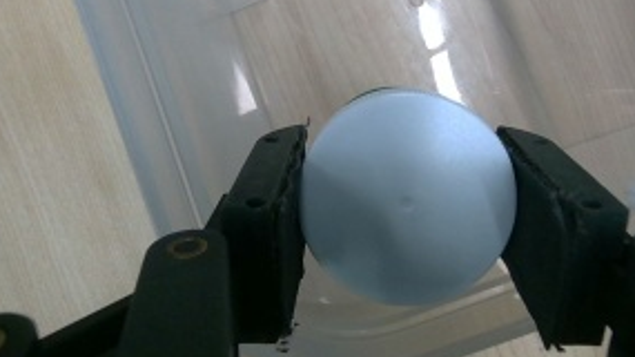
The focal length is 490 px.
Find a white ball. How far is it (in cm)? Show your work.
Pixel: (408, 181)
Opposite edges: (301, 197), (515, 197)
Span in pixels = 515 − 301 = 214 px
True span ≈ 3.8 cm
Depth = focal length × true span / span in pixels = 490 × 3.8 / 214 = 8.7 cm
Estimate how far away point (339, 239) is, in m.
0.086
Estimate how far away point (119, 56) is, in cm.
18.4
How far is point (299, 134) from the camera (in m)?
0.102
